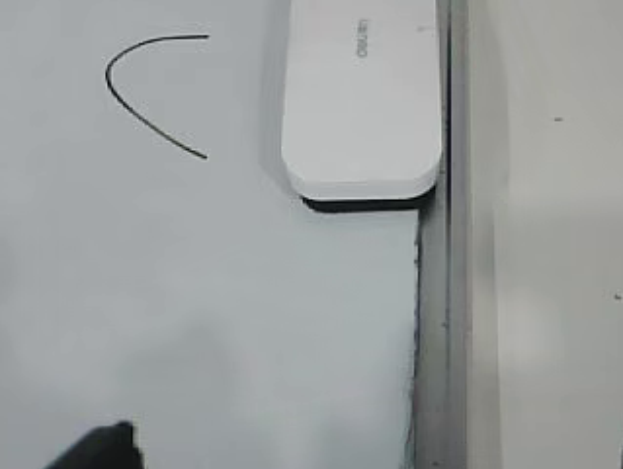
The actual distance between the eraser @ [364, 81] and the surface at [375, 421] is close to 14.3 cm.
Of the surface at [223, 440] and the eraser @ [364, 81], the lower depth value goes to the surface at [223, 440].
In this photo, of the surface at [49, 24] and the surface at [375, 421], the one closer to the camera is the surface at [375, 421].
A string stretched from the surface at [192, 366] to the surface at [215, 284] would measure 3.6 cm.
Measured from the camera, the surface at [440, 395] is 32.9 cm away.
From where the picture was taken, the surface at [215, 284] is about 36.5 cm away.
